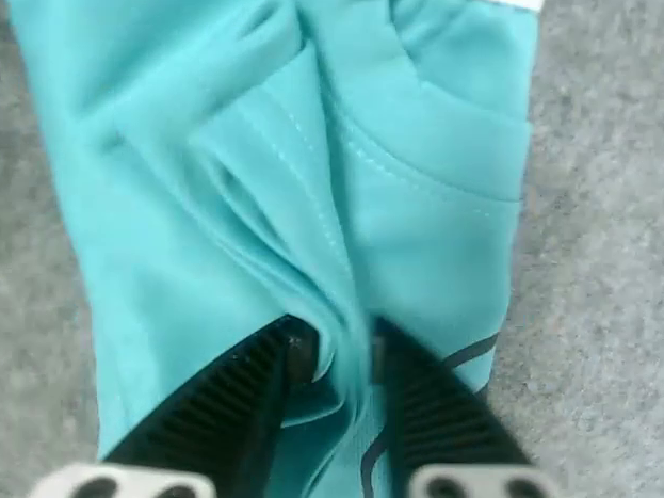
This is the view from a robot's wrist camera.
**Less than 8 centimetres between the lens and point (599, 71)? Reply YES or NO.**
NO

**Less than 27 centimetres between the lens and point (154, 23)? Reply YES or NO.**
YES

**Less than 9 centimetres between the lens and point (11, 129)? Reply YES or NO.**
NO

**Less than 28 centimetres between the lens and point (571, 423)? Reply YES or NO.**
YES

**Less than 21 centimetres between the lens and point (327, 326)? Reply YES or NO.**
YES

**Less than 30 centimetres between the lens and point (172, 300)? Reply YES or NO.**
YES

